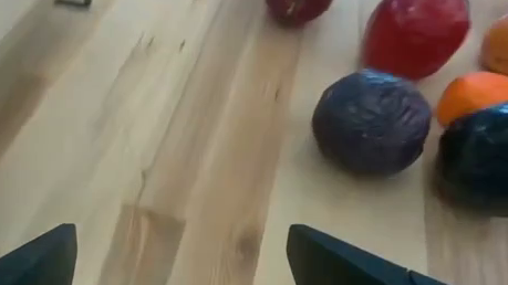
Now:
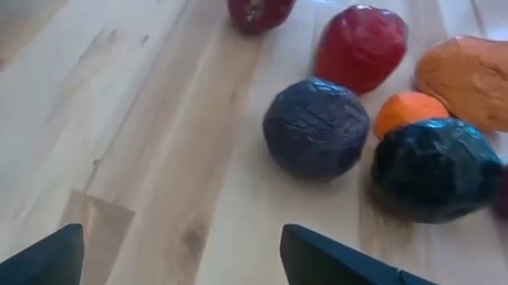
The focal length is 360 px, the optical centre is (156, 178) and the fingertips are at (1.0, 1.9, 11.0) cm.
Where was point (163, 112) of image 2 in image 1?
[206, 117]
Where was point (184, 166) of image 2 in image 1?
[232, 171]
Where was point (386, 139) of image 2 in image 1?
[452, 128]
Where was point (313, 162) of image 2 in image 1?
[370, 160]
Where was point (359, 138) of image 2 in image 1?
[420, 131]
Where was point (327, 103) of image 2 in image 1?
[381, 96]
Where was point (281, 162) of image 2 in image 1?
[335, 161]
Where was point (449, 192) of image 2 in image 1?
out of view
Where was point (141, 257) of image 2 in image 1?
[196, 266]
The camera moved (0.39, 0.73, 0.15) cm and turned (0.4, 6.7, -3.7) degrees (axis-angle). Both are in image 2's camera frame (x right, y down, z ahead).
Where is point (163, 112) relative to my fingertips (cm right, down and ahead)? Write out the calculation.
Same point in image 1: (206, 117)
Lens distortion: small
Corrected for the turn = (206, 117) rotated by (-0.4, -6.7, 3.7) degrees = (167, 122)
Shift in y = 122 - 112 = 10 px
Pixels from centre = 122 - 178 = -56 px
Depth = (focal length * move down - pixels from centre * move ahead) / shift = (360 * 0.73 - (-56) * 0.15) / 10 = (262.8 - (-8.4)) / 10 = 271.2 / 10 = 27.1 cm
Right of the camera = (x - centre x) * depth / focal length = (163 - 156) * 27.1 / 360 = 0.5 cm
Down from the camera = (y - centre y) * depth / focal length = (112 - 178) * 27.1 / 360 = -5.0 cm
From the fingertips = (right, down, depth) - fingertips = (0.5, -5.0, 27.1) - (1.0, 1.9, 11.0) = (-0.5, -6.9, 16.1) cm
Would closing now pinch that exact spot? no
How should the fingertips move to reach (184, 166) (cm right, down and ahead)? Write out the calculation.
Same point in image 1: (232, 171)
Lens distortion: small
Corrected for the turn = (232, 171) rotated by (-0.4, -6.7, 3.7) degrees = (189, 177)
Shift in y = 177 - 166 = 11 px
Pixels from centre = 177 - 178 = -1 px
Depth = (focal length * move down - pixels from centre * move ahead) / shift = (360 * 0.73 - (-1) * 0.15) / 11 = (262.8 - (-0.15)) / 11 = 262.95 / 11 = 23.9 cm
Right of the camera = (x - centre x) * depth / focal length = (184 - 156) * 23.9 / 360 = 1.9 cm
Down from the camera = (y - centre y) * depth / focal length = (166 - 178) * 23.9 / 360 = -0.8 cm
From the fingertips = (right, down, depth) - fingertips = (1.9, -0.8, 23.9) - (1.0, 1.9, 11.0) = (0.9, -2.7, 12.9) cm
Would closing now pinch that exact spot? no
